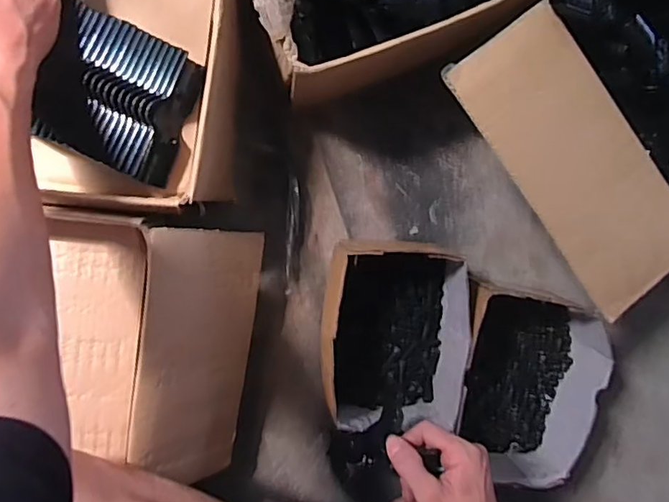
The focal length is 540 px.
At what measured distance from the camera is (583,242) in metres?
0.540

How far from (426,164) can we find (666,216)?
0.257 meters

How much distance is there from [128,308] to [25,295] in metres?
0.203

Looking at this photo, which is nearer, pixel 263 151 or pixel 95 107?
pixel 95 107

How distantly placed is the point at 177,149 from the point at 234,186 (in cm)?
10.0

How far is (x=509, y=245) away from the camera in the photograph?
68.3cm

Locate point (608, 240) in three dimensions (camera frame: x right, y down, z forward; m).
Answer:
(0.276, -0.012, 0.548)

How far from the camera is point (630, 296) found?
21.79 inches

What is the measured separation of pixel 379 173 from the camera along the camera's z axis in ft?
2.129

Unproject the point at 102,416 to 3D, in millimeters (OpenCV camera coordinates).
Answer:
(-232, 164, 545)

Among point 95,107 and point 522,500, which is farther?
point 522,500

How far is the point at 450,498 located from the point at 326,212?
0.325 meters

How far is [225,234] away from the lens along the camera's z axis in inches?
21.26

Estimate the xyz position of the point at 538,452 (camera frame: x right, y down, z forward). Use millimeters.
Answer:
(242, 236, 662)

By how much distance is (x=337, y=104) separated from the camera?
63.4cm

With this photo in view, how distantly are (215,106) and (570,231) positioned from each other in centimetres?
36.8

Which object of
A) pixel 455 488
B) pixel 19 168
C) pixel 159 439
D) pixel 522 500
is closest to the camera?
pixel 19 168

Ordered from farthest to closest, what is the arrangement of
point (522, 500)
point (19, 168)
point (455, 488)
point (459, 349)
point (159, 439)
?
1. point (522, 500)
2. point (459, 349)
3. point (159, 439)
4. point (455, 488)
5. point (19, 168)

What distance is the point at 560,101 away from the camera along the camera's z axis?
508 millimetres

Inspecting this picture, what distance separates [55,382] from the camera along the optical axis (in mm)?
323

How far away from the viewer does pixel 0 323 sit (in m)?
0.312

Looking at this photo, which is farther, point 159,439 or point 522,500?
point 522,500

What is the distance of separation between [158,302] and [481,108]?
35.1 cm
